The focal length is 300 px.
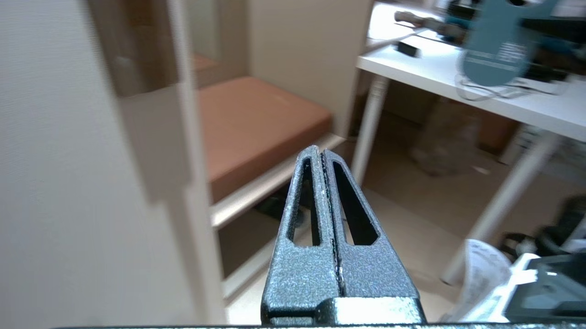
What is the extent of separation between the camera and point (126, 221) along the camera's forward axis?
0.399 meters

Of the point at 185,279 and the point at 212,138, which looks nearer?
the point at 185,279

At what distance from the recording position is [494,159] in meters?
1.779

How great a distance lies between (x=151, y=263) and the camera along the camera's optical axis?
1.541ft

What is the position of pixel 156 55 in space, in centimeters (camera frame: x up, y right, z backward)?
(12.0, -14.5, -31.4)

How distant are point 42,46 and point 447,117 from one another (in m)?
1.590

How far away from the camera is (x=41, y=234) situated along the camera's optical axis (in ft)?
1.042

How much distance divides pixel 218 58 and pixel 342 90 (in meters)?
0.487

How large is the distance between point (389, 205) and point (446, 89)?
0.748 m

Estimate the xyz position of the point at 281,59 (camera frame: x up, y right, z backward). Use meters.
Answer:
(0.412, -0.042, -1.118)

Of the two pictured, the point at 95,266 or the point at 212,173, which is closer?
the point at 95,266

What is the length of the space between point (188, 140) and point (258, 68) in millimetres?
872

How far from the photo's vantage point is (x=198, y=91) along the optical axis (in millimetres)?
1077

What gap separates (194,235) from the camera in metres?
0.529

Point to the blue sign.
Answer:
(499, 50)

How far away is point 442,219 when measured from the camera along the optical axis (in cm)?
137.6

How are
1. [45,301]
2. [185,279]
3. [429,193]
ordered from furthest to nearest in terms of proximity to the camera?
[429,193]
[185,279]
[45,301]

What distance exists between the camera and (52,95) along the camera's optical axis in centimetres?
27.2
